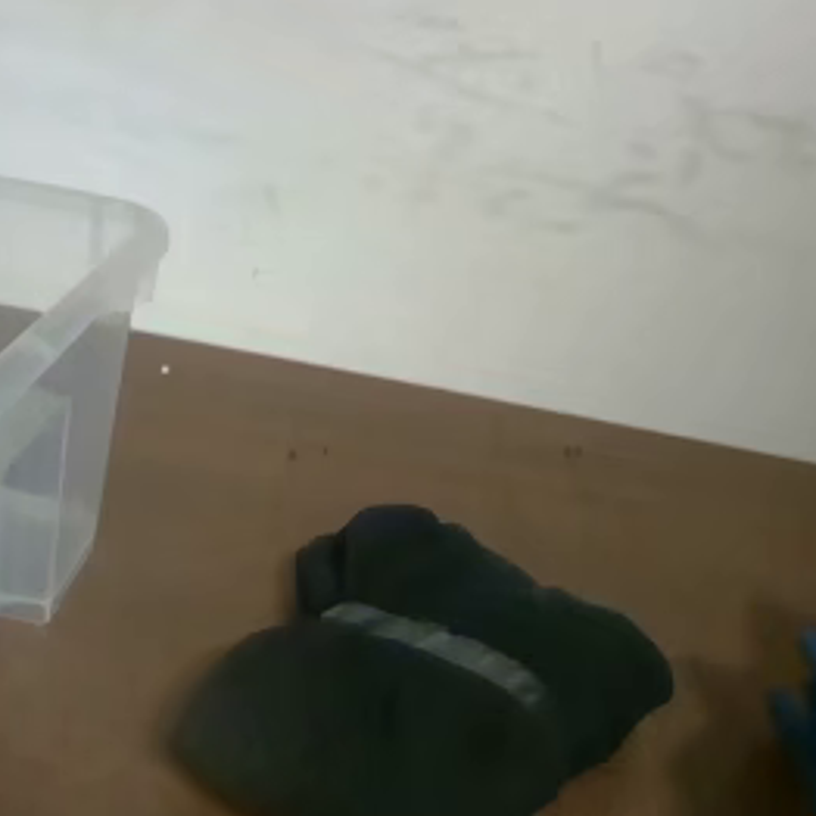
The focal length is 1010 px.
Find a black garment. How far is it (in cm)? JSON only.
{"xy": [369, 727], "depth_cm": 30.0}
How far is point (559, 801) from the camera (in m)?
0.34
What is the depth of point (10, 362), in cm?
24.4
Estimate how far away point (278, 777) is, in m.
0.30
